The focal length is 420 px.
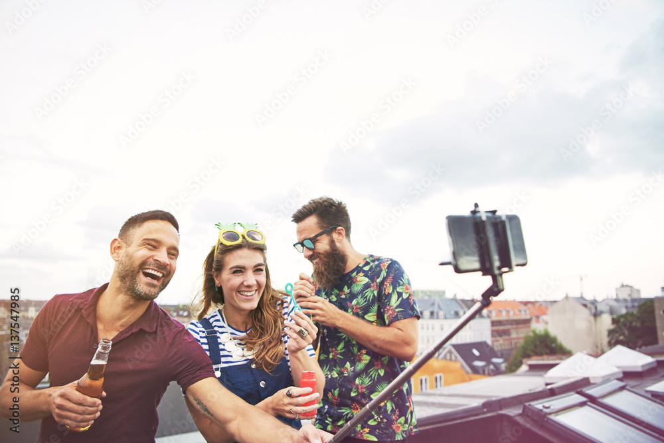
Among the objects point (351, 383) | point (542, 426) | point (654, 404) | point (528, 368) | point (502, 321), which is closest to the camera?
point (351, 383)

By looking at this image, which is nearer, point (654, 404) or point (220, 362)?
point (220, 362)

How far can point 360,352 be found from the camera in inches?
93.0

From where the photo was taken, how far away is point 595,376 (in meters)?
5.36

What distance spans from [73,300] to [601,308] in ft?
104

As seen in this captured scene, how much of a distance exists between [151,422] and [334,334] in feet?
3.37

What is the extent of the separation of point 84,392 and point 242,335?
74 cm

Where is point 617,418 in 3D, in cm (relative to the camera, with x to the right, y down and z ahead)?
(276, 191, 406)

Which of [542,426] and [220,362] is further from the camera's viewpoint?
[542,426]

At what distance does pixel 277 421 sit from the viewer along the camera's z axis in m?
2.00

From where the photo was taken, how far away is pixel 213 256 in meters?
2.37

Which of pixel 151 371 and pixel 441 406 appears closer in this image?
pixel 151 371

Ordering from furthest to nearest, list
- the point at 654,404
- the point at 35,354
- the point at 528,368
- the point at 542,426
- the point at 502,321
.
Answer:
the point at 502,321 → the point at 528,368 → the point at 654,404 → the point at 542,426 → the point at 35,354

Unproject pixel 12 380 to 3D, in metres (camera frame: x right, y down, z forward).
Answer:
(-1.48, 0.74, 1.95)

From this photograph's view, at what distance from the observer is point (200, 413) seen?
2068mm

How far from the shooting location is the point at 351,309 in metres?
2.47

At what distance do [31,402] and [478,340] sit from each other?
69.8 ft

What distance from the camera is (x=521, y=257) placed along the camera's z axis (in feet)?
4.68

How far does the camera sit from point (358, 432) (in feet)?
7.30

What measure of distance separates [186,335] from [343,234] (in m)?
1.10

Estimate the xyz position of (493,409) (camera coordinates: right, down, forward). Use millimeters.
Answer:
(1545, 1796, 4000)

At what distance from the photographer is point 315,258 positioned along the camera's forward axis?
2.62m

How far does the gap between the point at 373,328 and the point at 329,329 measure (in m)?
0.32
